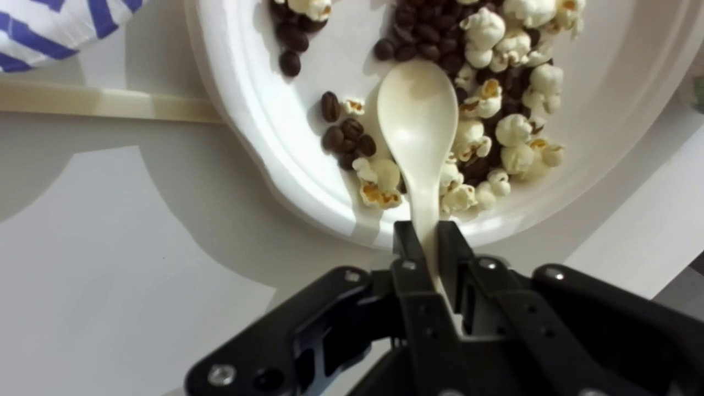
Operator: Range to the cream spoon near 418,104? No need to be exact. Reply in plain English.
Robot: The depth is 18 centimeters.
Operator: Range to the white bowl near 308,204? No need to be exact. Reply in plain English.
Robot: The depth is 17 centimeters.
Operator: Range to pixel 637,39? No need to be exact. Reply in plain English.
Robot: The depth is 20 centimeters.
